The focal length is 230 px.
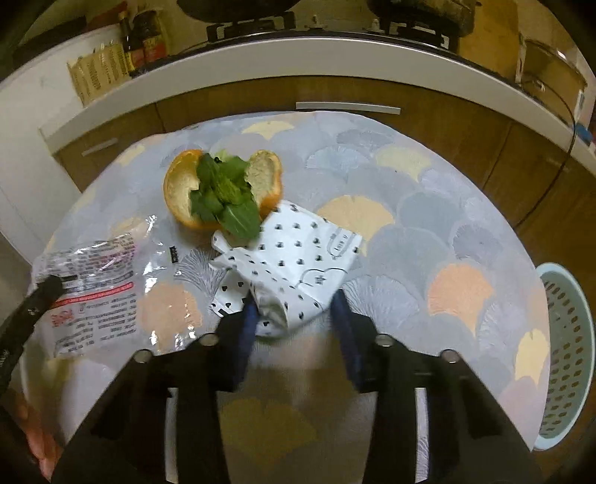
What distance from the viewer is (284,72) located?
0.754 ft

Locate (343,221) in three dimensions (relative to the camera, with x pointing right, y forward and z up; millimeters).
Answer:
(32, 160, 15)

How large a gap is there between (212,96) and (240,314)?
1.017ft

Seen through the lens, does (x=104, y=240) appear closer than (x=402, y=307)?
No

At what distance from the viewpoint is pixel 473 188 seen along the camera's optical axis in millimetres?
175

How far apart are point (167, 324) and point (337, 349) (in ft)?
0.350

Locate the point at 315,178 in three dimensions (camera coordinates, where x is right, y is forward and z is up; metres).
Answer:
(0.015, 0.186, 0.053)

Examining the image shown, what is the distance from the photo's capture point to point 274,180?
0.135 meters

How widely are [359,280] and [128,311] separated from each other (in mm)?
164

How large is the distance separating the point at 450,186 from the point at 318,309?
6.68 inches

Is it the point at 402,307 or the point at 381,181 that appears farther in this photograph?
the point at 381,181

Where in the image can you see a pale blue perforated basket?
(566, 350)

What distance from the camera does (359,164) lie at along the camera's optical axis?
193 millimetres

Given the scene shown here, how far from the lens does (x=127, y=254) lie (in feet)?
0.514

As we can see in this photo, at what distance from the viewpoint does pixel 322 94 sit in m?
0.259

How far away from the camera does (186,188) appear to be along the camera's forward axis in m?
0.144

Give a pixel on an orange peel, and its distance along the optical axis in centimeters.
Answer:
[179,193], 14.2 centimeters

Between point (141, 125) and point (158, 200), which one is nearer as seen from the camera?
point (158, 200)

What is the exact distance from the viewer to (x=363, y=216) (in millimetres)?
162
